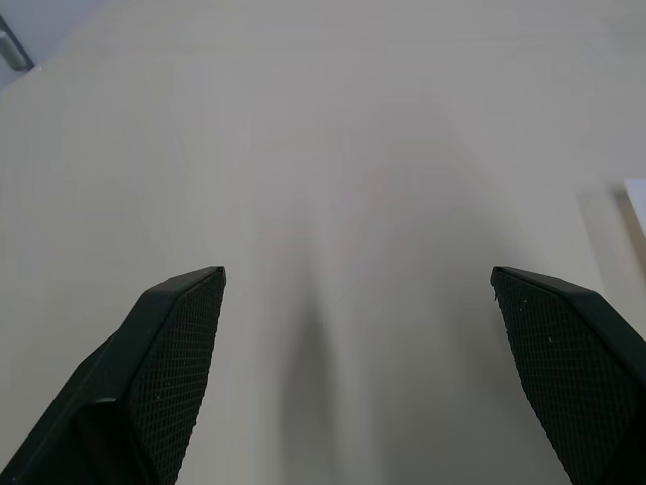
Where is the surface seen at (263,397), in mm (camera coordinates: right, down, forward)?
(-20, 52, 133)

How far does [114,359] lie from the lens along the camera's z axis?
0.060 m

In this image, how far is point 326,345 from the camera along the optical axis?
0.473ft

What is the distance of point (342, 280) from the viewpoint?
0.160 meters

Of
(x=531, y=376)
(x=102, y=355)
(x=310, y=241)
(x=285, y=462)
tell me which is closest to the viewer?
(x=102, y=355)

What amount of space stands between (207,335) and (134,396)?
3.2 centimetres

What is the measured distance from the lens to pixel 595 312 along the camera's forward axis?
0.068 metres

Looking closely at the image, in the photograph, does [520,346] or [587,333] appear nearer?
[587,333]

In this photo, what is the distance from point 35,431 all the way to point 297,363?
0.093 metres

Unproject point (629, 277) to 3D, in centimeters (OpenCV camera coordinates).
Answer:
(11.6, 1.3, 15.0)

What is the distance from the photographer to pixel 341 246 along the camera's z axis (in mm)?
171

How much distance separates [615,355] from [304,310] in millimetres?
108

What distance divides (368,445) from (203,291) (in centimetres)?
7.5

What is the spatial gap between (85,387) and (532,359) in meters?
0.082

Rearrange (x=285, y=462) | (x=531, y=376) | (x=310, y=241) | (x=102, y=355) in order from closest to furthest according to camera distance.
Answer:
(x=102, y=355), (x=531, y=376), (x=285, y=462), (x=310, y=241)

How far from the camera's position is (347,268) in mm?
164

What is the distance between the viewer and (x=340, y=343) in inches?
5.68

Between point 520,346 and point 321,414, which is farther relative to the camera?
point 321,414

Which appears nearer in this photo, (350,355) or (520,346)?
(520,346)

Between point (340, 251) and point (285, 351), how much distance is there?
0.049m

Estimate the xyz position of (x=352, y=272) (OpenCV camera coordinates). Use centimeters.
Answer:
(1.2, 1.1, 16.2)

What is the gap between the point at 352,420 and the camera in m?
0.127

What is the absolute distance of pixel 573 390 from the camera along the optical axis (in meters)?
0.070
